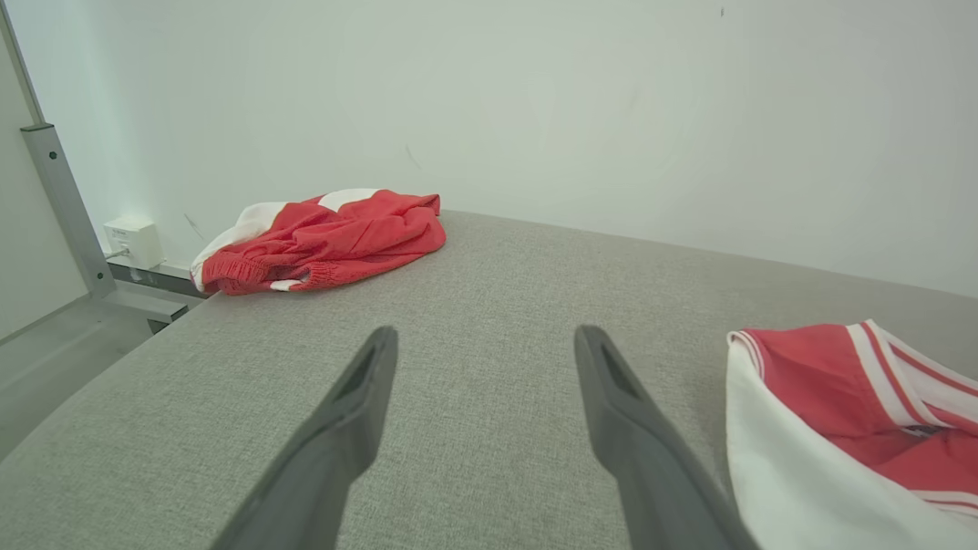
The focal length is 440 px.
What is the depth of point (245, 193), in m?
0.764
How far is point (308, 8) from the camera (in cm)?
60.6
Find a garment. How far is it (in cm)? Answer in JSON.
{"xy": [320, 243], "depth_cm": 33.7}
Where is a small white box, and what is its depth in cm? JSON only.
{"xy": [129, 232], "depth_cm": 81.0}
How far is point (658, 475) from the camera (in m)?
0.067
